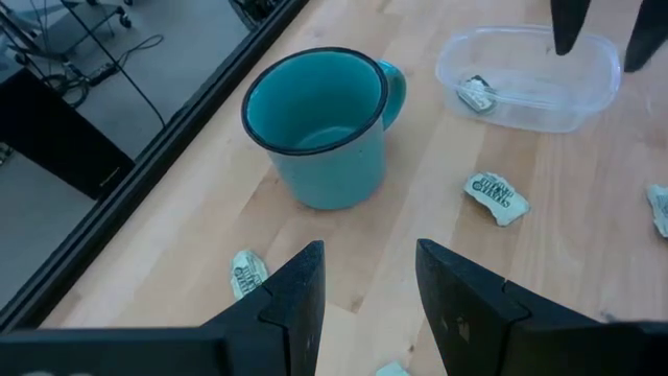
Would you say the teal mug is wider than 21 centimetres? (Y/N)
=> N
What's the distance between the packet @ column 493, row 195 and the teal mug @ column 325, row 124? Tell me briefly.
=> Straight line: 16.9 centimetres.
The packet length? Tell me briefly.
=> Approximately 4.9 centimetres.
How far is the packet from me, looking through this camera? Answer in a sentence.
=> It's 28.0 centimetres away.
